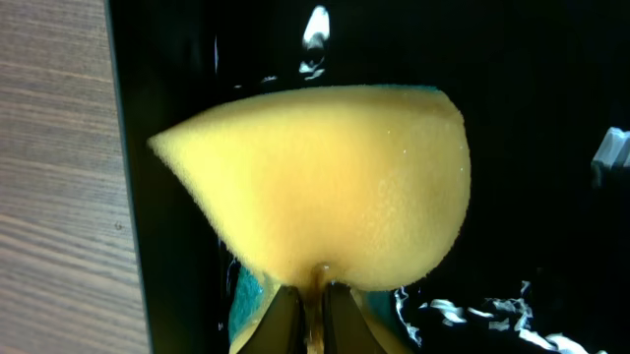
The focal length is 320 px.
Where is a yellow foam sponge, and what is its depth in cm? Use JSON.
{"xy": [325, 187], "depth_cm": 7.9}
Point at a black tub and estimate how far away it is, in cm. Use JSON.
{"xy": [541, 147], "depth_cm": 9.3}
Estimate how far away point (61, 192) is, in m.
0.124
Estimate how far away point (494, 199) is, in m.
0.099
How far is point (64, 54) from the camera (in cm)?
10.6
